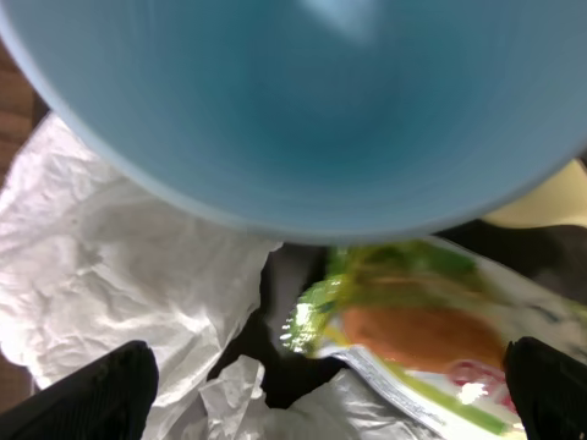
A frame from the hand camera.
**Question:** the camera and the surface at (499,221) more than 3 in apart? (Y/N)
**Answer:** Y.

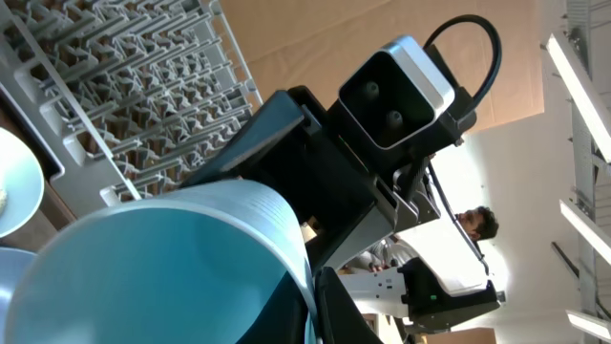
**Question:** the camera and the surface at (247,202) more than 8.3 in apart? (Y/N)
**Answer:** N.

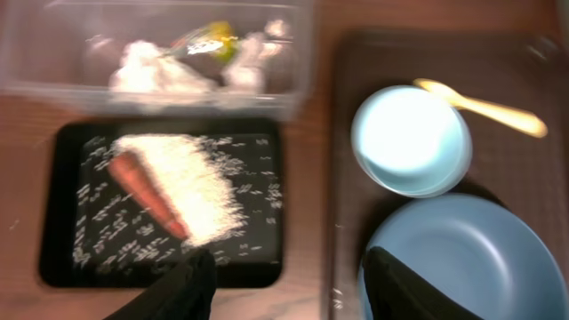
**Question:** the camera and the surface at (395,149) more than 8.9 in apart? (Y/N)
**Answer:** Y.

